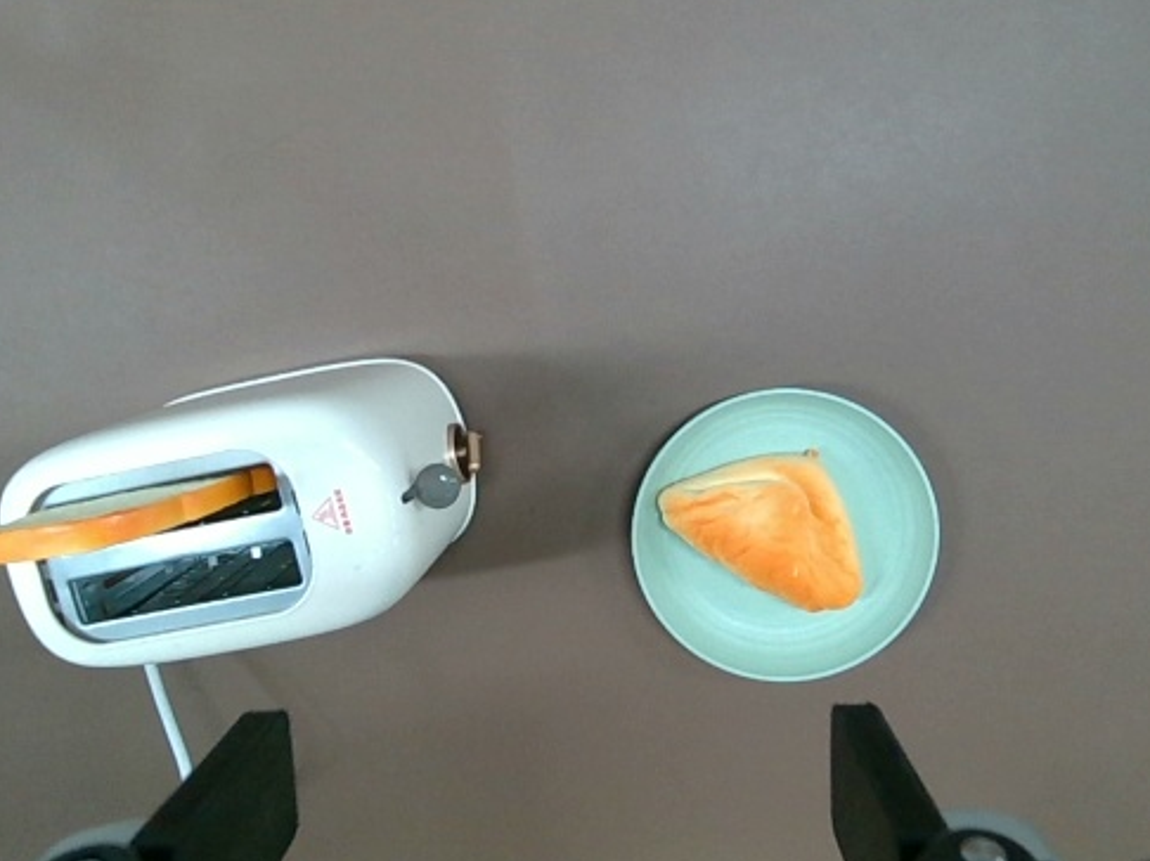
> need width of the green plate
Use cm. Digits only.
20.0
> Estimate the distance from the camera to the green plate. Use cm. Digits only.
62.4
